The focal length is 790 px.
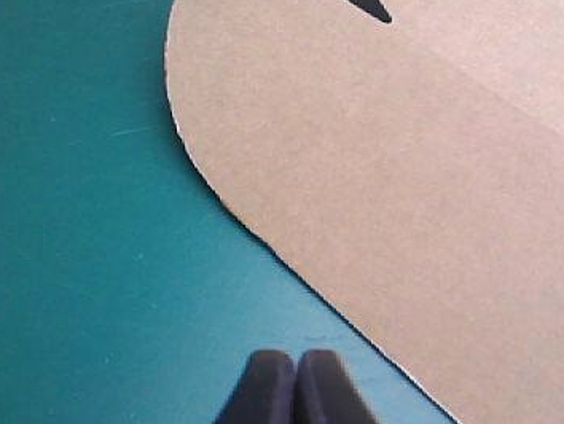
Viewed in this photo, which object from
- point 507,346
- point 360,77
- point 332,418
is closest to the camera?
point 332,418

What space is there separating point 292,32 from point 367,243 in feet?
0.371

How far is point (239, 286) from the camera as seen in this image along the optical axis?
292mm

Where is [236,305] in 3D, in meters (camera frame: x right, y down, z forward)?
(-0.017, 0.034, 0.288)

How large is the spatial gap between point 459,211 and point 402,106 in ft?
0.182

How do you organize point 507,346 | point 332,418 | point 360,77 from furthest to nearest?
point 360,77, point 507,346, point 332,418

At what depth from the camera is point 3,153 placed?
32.7 cm

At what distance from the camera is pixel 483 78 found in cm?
33.3

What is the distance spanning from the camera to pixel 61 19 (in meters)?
0.368

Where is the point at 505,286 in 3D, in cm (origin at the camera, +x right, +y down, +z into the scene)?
(8.0, 2.7, 28.3)

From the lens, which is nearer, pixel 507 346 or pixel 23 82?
pixel 507 346

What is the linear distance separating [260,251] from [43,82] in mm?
130

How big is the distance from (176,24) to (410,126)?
11.6 centimetres

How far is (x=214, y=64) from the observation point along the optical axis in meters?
0.345

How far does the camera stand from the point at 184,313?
0.940 ft

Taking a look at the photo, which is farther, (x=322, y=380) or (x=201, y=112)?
(x=201, y=112)

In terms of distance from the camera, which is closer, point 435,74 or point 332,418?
point 332,418

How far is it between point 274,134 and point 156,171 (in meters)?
0.050

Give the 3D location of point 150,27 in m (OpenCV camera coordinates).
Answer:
(-0.061, -0.085, 0.363)

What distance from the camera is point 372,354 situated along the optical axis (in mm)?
275

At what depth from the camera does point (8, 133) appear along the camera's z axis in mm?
333

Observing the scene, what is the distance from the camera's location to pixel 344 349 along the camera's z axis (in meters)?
0.277
